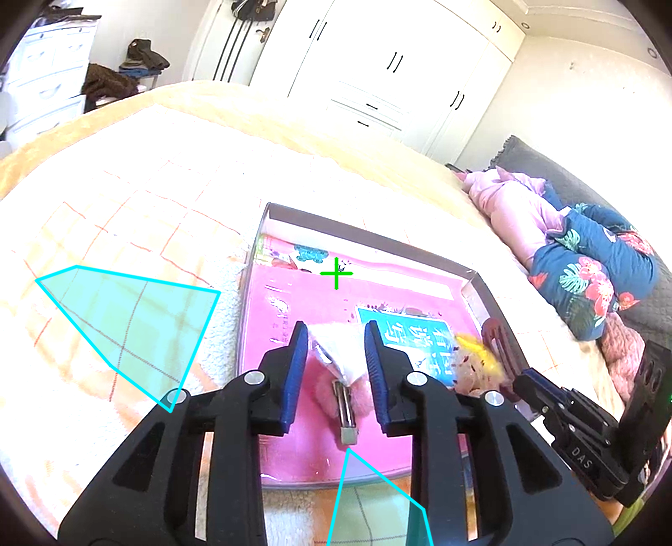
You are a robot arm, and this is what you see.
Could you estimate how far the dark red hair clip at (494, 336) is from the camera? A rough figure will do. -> about 0.26 m
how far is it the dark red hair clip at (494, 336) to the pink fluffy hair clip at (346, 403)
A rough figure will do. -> about 0.22 m
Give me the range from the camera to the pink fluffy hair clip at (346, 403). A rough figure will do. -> about 0.14 m
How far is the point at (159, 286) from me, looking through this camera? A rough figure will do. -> about 0.16 m
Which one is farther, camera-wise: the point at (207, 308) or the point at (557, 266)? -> the point at (557, 266)
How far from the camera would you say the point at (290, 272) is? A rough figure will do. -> about 0.23 m
